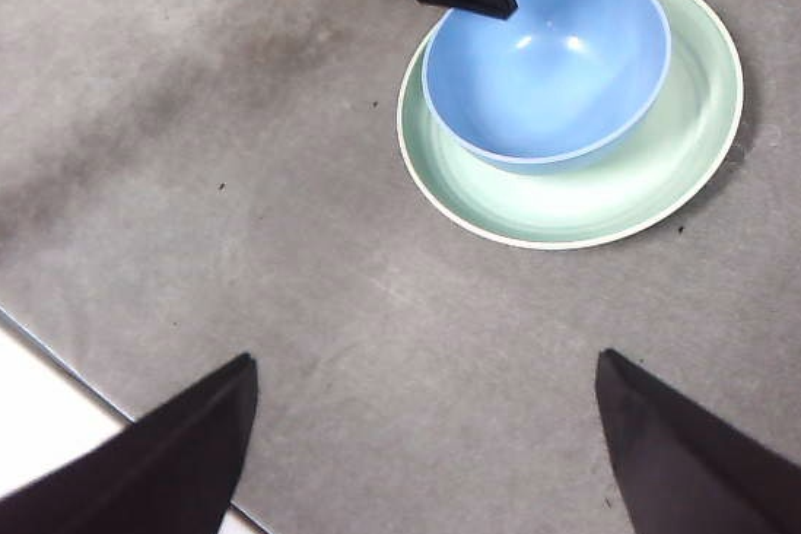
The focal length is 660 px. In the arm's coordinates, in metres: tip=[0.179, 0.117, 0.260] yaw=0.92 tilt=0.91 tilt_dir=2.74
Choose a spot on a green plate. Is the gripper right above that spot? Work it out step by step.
Green plate: pixel (604, 202)
Spot straight below the gripper: (571, 499)
Gap right in the image ≈ 0.035 m
Gap up in the image ≈ 0.157 m
Image right, in the arm's axes = (cos(yaw), sin(yaw)) = (cos(0.92), sin(0.92)) = (0.606, 0.796)
Image up, in the arm's axes = (-sin(yaw), cos(yaw)) = (-0.796, 0.606)
Move = gap right × image right + gap up × image up = 0.035 × (0.606, 0.796) + 0.157 × (-0.796, 0.606) = (-0.104, 0.123) m
New position = tip + move = (0.179, 0.117) + (-0.104, 0.123) = (0.075, 0.240) m
Length of the move = √((-0.104)² + 0.123²) = 0.161 m
Lined up (within 0.02 m)? 0.161 ≥ 0.02, so no
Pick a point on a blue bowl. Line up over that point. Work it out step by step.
Blue bowl: pixel (536, 89)
Spot straight below the gripper: (571, 499)
Gap right in the image ≈ 0.003 m
Gap up in the image ≈ 0.244 m
Image right, in the arm's axes = (cos(yaw), sin(yaw)) = (cos(0.92), sin(0.92)) = (0.606, 0.796)
Image up, in the arm's axes = (-sin(yaw), cos(yaw)) = (-0.796, 0.606)
Move = gap right × image right + gap up × image up = 0.003 × (0.606, 0.796) + 0.244 × (-0.796, 0.606) = (-0.192, 0.150) m
New position = tip + move = (0.179, 0.117) + (-0.192, 0.150) = (-0.013, 0.267) m
Length of the move = √((-0.192)² + 0.150²) = 0.244 m
Lined up before the move (within 0.02 m)? 0.244 ≥ 0.02, so no
